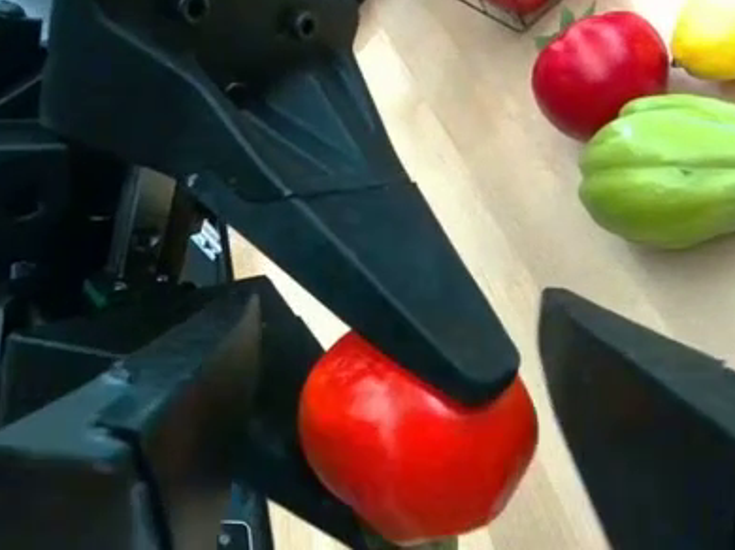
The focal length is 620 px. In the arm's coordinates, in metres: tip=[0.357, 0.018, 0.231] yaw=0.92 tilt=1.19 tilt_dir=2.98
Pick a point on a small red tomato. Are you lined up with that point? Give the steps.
Small red tomato: pixel (413, 436)
Going straight down, the gripper lands at: (415, 318)
Offset right in the picture: about 0.008 m
Offset up in the picture: about -0.024 m
Picture right, in the arm's axes = (cos(yaw), sin(yaw)) = (cos(0.92), sin(0.92)) = (0.606, 0.796)
Picture up, in the arm's axes = (-sin(yaw), cos(yaw)) = (-0.796, 0.606)
Move = offset right * picture right + offset up * picture up = 0.008 * (0.606, 0.796) + (-0.024) * (-0.796, 0.606) = (0.024, -0.008) m
Goal = tip + move = (0.357, 0.018) + (0.024, -0.008) = (0.381, 0.010) m
Distance to move = sqrt(0.024^2 + (-0.008)^2) = 0.025 m
Lined up (within 0.02 m)? 0.025 >= 0.02, so no
